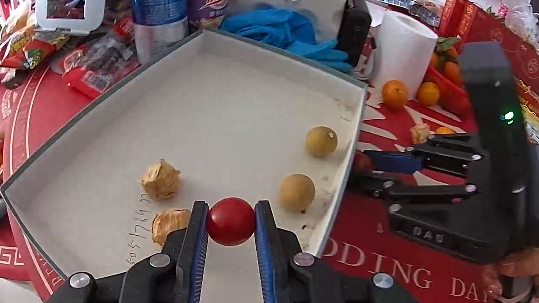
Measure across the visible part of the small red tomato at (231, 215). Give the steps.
Actual size ≈ 2.2 cm
Edge pixels: (231, 197), (231, 246)
Size in the image = 246 - 197 = 49 px
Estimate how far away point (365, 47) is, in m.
0.317
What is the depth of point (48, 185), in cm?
18.2
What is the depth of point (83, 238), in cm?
16.0
